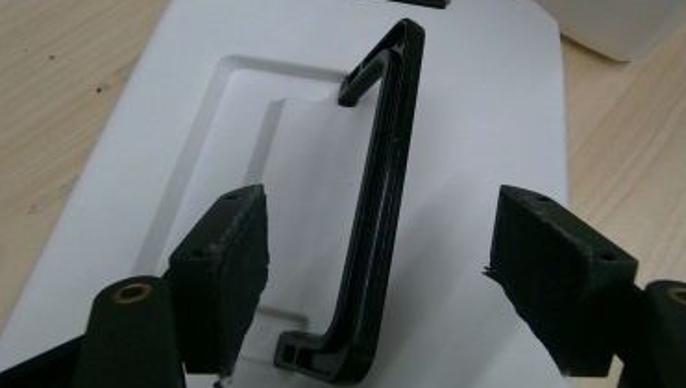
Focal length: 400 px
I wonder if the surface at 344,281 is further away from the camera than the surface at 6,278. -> No.
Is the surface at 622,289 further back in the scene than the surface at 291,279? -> No.
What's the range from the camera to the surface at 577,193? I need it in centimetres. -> About 17.5 cm.
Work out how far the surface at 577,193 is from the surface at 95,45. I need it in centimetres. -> About 24.3 cm.
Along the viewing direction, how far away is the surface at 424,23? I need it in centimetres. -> About 17.9 cm.
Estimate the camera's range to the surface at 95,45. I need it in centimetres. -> About 20.2 cm.
